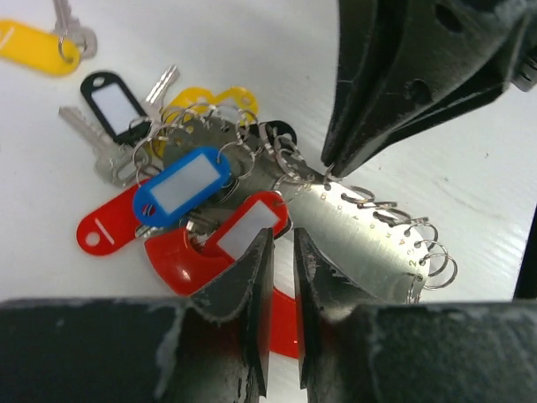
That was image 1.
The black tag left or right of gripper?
left

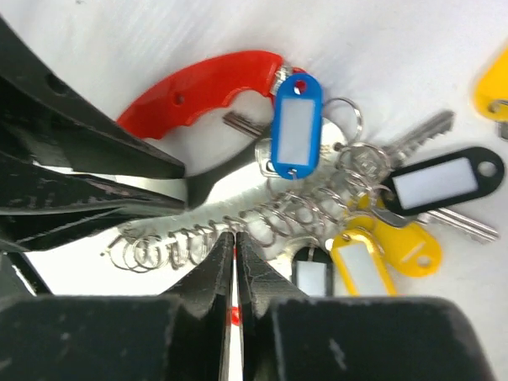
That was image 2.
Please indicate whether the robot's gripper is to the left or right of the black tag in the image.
left

